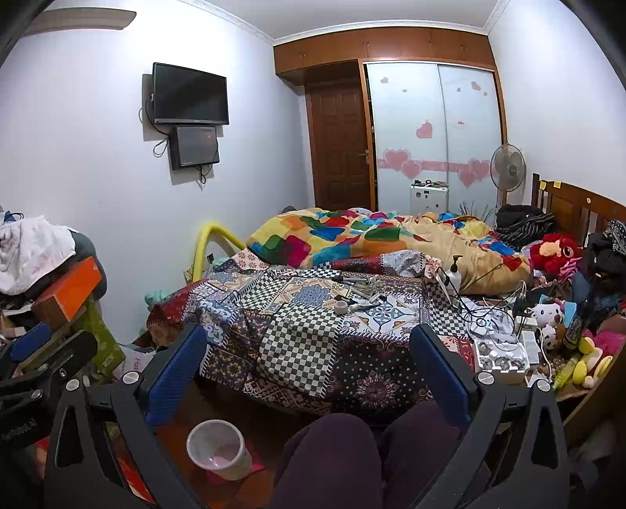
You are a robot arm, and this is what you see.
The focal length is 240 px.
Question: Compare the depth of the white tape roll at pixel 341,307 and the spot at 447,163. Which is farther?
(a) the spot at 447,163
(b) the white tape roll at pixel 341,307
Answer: a

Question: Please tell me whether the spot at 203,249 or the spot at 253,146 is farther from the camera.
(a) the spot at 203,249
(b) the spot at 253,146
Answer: b

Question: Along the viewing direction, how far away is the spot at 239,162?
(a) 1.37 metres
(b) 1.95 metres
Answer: b

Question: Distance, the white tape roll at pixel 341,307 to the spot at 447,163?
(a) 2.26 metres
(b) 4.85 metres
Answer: a

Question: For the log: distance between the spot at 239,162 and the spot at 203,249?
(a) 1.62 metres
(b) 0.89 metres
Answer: b

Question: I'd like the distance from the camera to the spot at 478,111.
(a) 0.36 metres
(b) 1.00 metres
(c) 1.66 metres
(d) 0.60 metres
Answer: c

